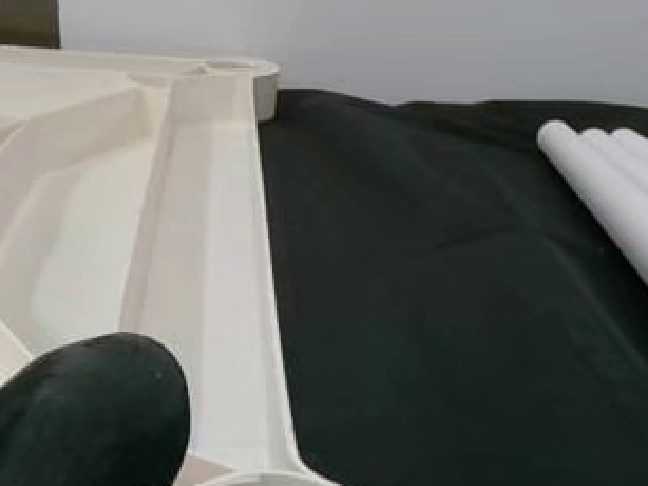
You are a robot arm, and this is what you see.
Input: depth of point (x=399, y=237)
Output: 45.4 cm.
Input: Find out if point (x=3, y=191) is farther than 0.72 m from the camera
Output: No.
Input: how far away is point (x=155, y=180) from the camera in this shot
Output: 43.4 cm.
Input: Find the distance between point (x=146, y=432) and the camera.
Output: 9.0 cm.
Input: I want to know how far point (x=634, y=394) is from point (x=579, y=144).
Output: 30.6 cm.
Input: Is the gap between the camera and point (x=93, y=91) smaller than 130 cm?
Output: Yes.
